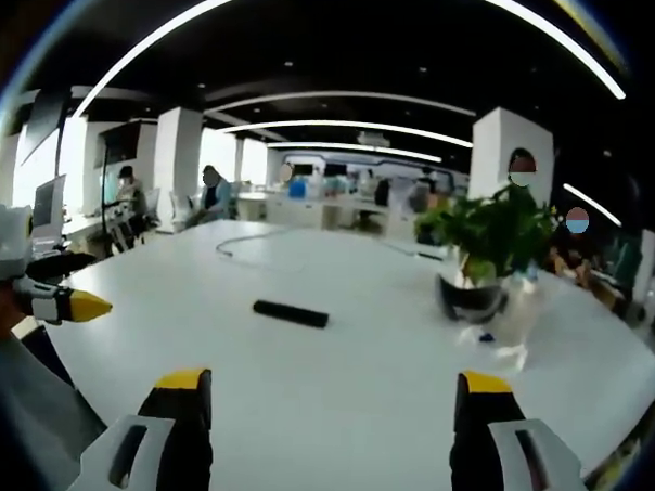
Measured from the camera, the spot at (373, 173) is 543.2 cm away.
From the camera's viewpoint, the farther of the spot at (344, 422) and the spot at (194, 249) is the spot at (194, 249).
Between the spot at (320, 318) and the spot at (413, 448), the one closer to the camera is the spot at (413, 448).
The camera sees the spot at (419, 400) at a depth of 23.5 cm.
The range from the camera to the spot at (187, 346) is 29.2 cm.
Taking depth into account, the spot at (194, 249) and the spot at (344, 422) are 76.9 cm apart.
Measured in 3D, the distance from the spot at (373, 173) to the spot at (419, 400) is 566.0 cm.
